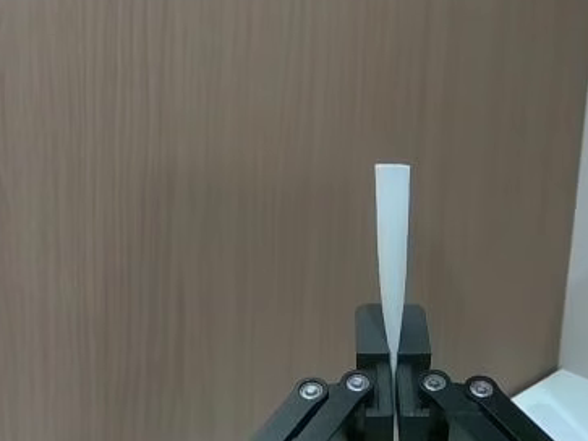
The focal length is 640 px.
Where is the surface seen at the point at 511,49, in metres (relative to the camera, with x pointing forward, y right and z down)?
(0.614, 0.218, -0.172)

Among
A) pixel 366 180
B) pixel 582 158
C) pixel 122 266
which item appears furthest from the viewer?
pixel 582 158

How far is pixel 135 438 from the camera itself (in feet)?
1.41

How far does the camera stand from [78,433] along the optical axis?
40.3 cm

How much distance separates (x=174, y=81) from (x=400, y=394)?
11.16 inches

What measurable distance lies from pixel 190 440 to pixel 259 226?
155mm

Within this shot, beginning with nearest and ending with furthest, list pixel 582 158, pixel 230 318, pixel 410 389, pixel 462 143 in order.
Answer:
pixel 410 389, pixel 230 318, pixel 462 143, pixel 582 158

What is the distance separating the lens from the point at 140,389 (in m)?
0.42

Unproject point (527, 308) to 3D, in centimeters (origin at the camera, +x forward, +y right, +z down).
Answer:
(74.3, 27.9, 10.6)

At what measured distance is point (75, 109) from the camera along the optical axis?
0.36 metres

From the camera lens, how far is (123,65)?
1.214 feet

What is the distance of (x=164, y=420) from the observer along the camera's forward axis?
441 millimetres

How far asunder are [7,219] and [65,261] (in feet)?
0.13

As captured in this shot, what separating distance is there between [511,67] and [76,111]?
43.7 centimetres

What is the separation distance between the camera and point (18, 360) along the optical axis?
1.215 ft

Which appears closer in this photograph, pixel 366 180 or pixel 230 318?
pixel 230 318

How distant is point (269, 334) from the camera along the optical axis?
48.5 centimetres

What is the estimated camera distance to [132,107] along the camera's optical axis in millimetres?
378

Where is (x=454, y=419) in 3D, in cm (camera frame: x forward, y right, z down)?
(15.0, 3.8, 4.7)

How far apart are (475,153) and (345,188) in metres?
0.18

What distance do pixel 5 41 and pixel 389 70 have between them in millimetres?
286

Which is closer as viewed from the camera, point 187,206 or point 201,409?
point 187,206
